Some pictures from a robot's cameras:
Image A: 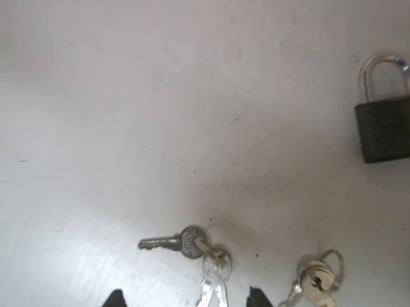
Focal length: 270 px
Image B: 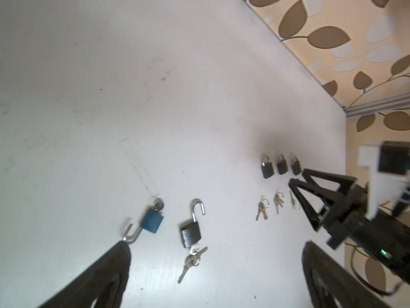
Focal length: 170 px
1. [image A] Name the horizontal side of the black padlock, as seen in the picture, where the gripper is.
left
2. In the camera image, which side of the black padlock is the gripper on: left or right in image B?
left
